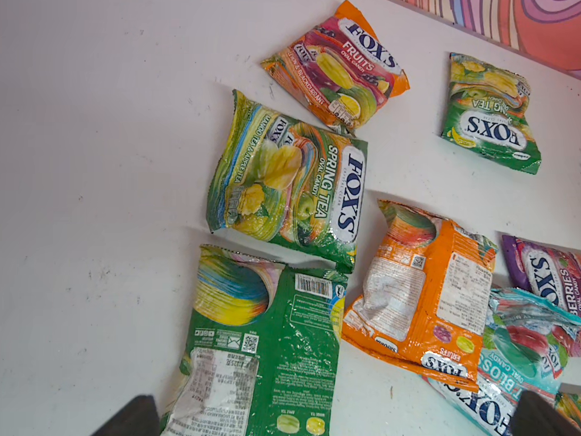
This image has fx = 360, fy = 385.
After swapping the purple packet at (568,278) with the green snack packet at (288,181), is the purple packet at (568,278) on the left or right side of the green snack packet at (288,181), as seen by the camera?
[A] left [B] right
[A] left
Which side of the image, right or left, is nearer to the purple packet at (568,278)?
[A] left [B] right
[B] right
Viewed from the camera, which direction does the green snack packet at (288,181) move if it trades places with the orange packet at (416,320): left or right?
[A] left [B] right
[B] right
